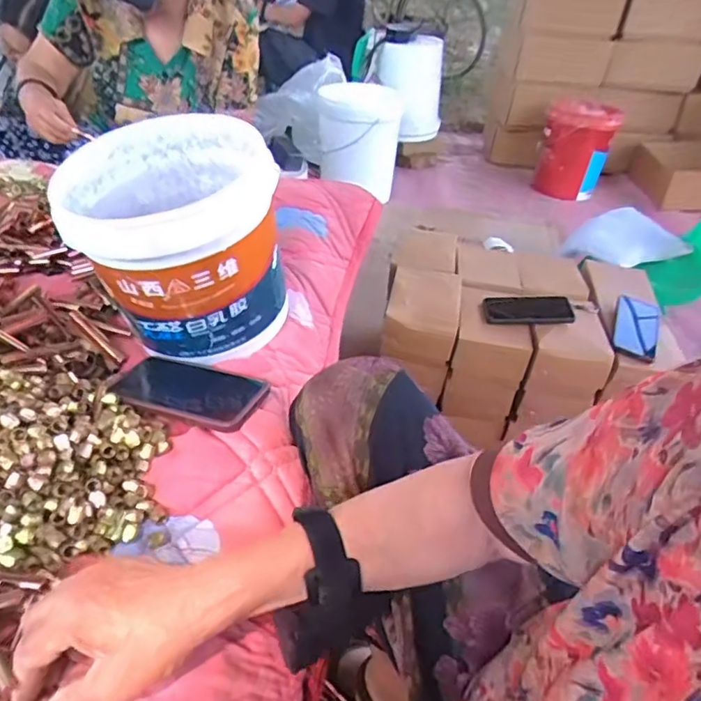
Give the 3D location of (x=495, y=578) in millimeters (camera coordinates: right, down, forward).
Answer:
(118, 185, 450)

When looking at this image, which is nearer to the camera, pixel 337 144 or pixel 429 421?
pixel 429 421

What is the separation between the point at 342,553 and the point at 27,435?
293 millimetres

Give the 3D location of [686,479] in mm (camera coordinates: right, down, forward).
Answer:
(137, 53, 227)

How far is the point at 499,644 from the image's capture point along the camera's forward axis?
43.9cm

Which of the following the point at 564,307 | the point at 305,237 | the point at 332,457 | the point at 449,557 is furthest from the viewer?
the point at 564,307

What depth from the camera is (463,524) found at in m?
0.373

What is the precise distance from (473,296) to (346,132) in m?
1.633

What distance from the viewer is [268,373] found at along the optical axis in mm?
604

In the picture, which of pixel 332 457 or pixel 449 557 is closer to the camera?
pixel 449 557

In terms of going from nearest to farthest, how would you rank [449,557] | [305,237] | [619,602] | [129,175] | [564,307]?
[619,602] → [449,557] → [129,175] → [305,237] → [564,307]

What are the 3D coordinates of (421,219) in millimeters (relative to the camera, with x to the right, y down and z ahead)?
(271, -496, 2107)

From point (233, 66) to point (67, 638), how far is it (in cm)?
133.7

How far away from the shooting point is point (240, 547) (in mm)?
445

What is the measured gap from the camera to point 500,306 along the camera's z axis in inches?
43.01

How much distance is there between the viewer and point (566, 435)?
0.319m

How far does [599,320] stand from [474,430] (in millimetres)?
337

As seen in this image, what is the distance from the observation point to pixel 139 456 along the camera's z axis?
49.4 cm

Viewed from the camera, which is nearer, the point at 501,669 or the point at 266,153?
the point at 501,669

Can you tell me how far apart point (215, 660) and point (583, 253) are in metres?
1.350

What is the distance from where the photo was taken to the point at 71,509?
44.3 cm

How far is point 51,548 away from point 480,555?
323 millimetres

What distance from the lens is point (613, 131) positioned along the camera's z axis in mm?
2461
